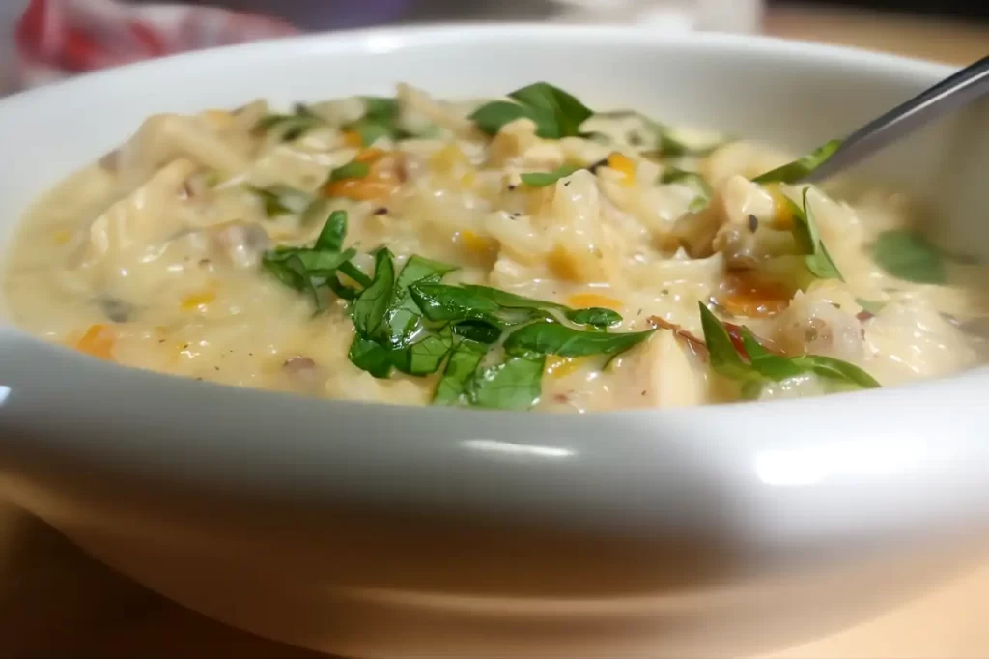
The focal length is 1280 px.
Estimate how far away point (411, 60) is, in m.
0.329
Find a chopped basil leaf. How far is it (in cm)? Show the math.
Location: (771, 360)
Edges: (707, 346), (877, 386)
Size in the image = sqrt((877 - 707)^2 + (386 - 346)^2) = 175 px
True size ≈ 2.7 cm
Distance from the camera = focal length * true size / size in the image = 1280 * 2.7 / 175 = 19.7 cm
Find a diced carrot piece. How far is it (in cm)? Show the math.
Location: (752, 297)
Edges: (715, 295), (790, 298)
Size in the image = sqrt((790 - 715)^2 + (298 - 295)^2) = 75 px
True size ≈ 1.4 cm
Distance from the camera = focal length * true size / size in the image = 1280 * 1.4 / 75 = 23.9 cm
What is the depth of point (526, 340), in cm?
20.2
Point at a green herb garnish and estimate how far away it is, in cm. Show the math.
Location: (448, 324)
Edges: (264, 264), (641, 341)
Size in the image = sqrt((641 - 264)^2 + (341 - 264)^2) = 385 px
True size ≈ 6.4 cm
Distance from the camera = focal length * true size / size in the image = 1280 * 6.4 / 385 = 21.3 cm
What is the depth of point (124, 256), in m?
0.250
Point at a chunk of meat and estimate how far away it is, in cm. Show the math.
Location: (660, 375)
Edges: (612, 374), (706, 375)
Size in the image = sqrt((706 - 612)^2 + (375 - 374)^2) = 94 px
True size ≈ 1.4 cm
Distance from the camera = focal length * true size / size in the image = 1280 * 1.4 / 94 = 19.1 cm
